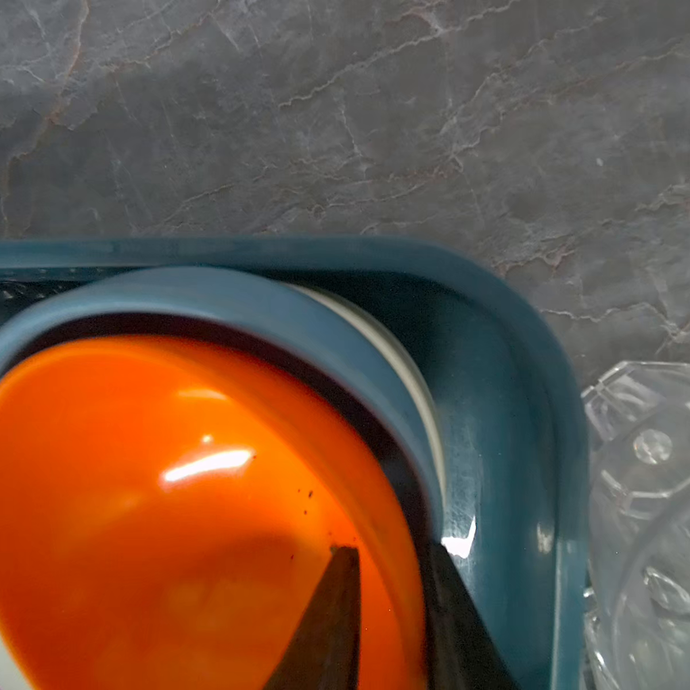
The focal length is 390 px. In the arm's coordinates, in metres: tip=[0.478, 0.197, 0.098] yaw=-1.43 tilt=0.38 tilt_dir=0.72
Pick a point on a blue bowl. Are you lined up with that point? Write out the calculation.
Blue bowl: pixel (72, 312)
Spot straight below the gripper: (422, 431)
Error right in the image: about -0.050 m
Error up in the image: about 0.059 m
Image right, in the arm's axes = (cos(yaw), sin(yaw)) = (cos(-1.43), sin(-1.43)) = (0.140, -0.990)
Image up, in the arm's axes = (-sin(yaw), cos(yaw)) = (0.990, 0.140)
Move = error right * image right + error up * image up = -0.050 * (0.140, -0.990) + 0.059 * (0.990, 0.140) = (0.051, 0.058) m
Target = tip + move = (0.478, 0.197) + (0.051, 0.058) = (0.529, 0.255) m
Distance to move = sqrt(0.051^2 + 0.058^2) = 0.077 m
Lined up (within 0.02 m)? 0.077 >= 0.02, so no
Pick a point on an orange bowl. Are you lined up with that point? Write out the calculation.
Orange bowl: pixel (167, 480)
Spot straight below the gripper: (422, 431)
Error right in the image: about -0.056 m
Error up in the image: about 0.015 m, ignoring height (the point only appears below the landing spot because of the viewpoint)
Image right, in the arm's axes = (cos(yaw), sin(yaw)) = (cos(-1.43), sin(-1.43)) = (0.140, -0.990)
Image up, in the arm's axes = (-sin(yaw), cos(yaw)) = (0.990, 0.140)
Move = error right * image right + error up * image up = -0.056 * (0.140, -0.990) + 0.015 * (0.990, 0.140) = (0.007, 0.058) m
Target = tip + move = (0.478, 0.197) + (0.007, 0.058) = (0.485, 0.255) m
Distance to move = sqrt(0.007^2 + 0.058^2) = 0.058 m
Lined up (within 0.02 m)? 0.058 >= 0.02, so no
